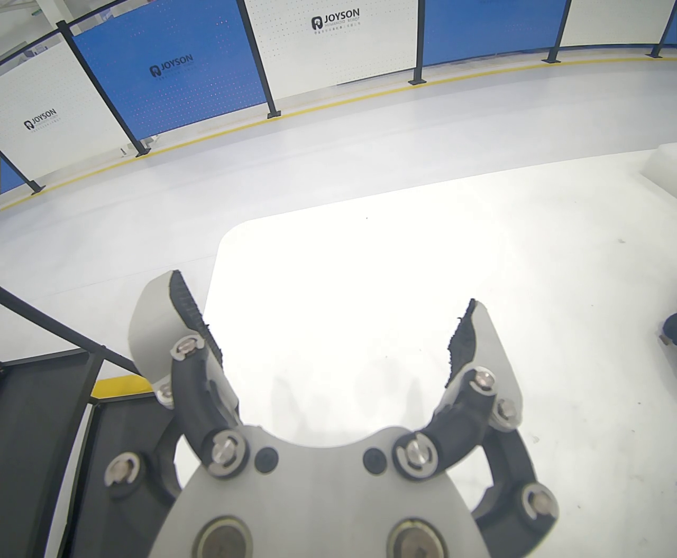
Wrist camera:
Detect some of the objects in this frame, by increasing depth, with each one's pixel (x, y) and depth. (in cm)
black object: [506, 530], 5.4 cm
black object: [266, 459], 5.8 cm
black object: [374, 460], 5.9 cm
black object: [456, 430], 6.8 cm
white partition panel: [305, 46], 204.1 cm
blue partition panel: [455, 29], 205.3 cm
blue partition panel: [164, 65], 208.5 cm
black object: [553, 53], 223.4 cm
black object: [417, 79], 231.4 cm
black object: [273, 112], 241.7 cm

